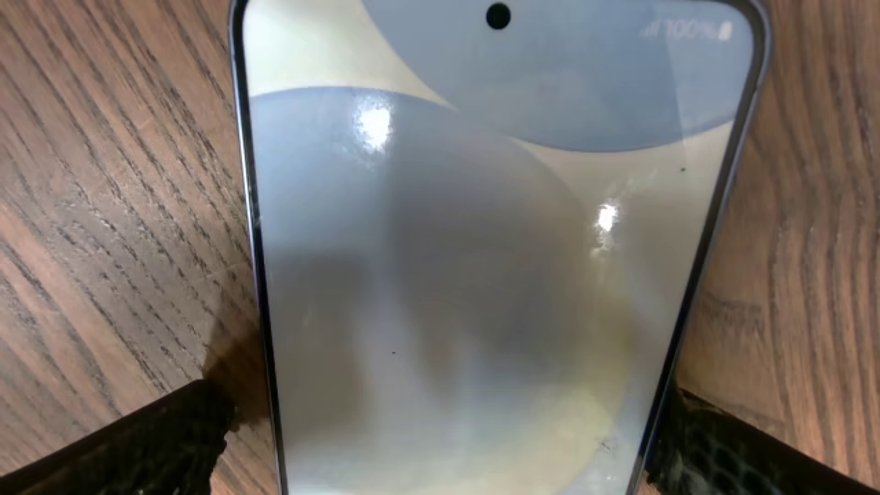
Input: In this camera frame, is the phone at 490,143 above or below where the gripper is pointing, i.e. should it move up or down?
Output: up
